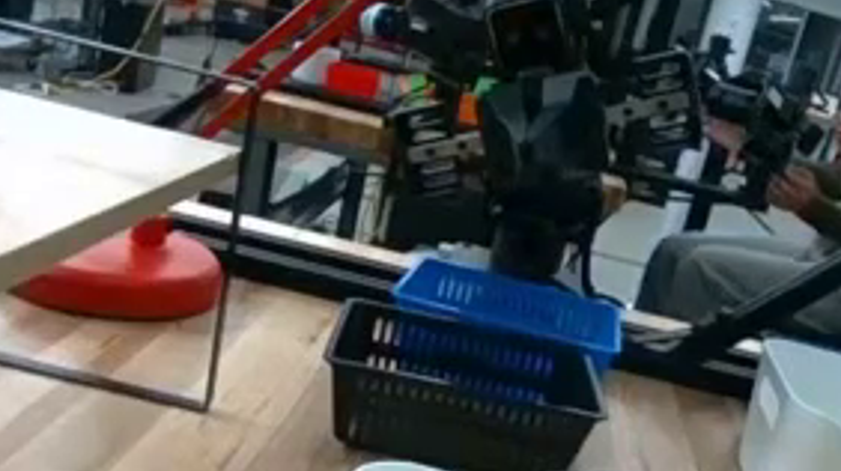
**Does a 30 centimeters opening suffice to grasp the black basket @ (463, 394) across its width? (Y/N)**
Y

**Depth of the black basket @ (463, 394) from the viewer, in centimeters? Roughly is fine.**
~53 centimeters

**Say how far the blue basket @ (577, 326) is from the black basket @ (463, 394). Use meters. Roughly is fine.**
~0.18 meters

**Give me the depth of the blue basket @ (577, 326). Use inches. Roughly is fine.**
~27 inches

